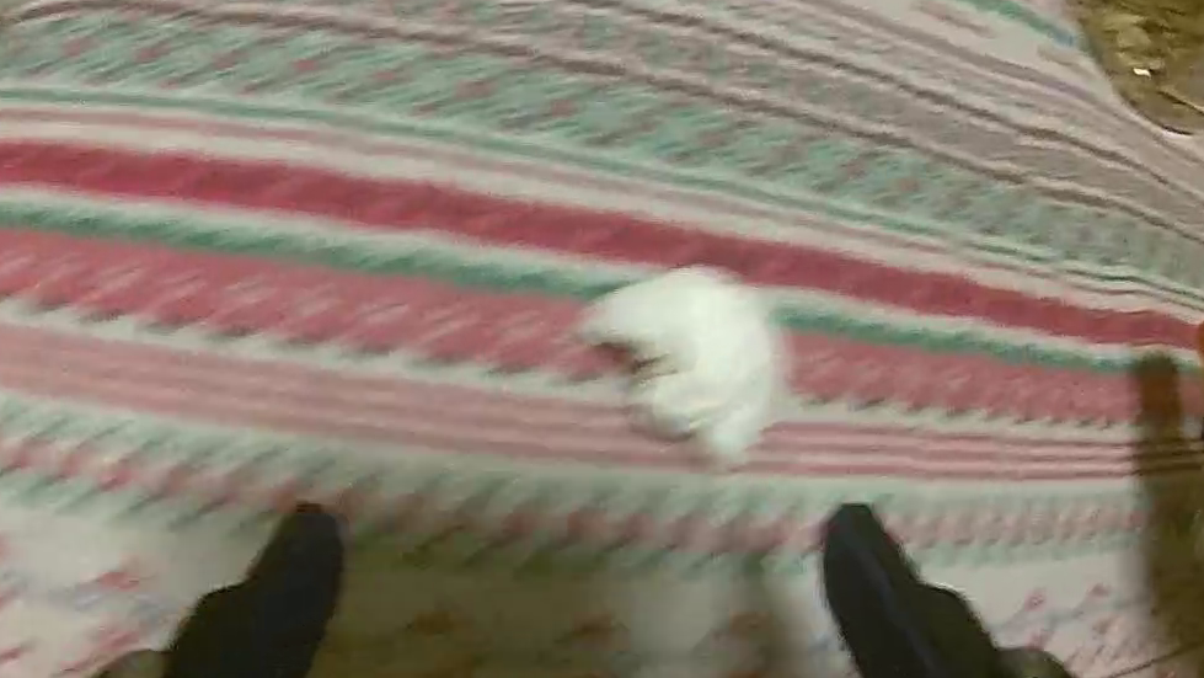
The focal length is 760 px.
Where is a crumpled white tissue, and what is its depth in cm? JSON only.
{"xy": [693, 368], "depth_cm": 14.6}
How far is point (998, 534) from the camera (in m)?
0.169
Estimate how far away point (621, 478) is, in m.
0.151
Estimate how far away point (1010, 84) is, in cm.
25.9
